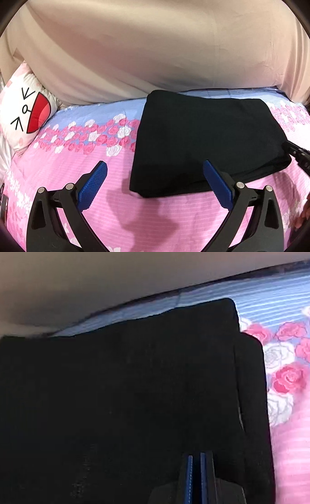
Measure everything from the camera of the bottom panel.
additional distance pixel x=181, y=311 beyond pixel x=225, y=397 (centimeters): 7.3
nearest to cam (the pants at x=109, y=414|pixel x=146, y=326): pants at x=109, y=414
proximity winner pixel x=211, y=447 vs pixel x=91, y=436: pixel x=211, y=447
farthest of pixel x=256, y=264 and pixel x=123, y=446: pixel x=256, y=264
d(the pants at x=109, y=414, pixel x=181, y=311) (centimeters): 10.7
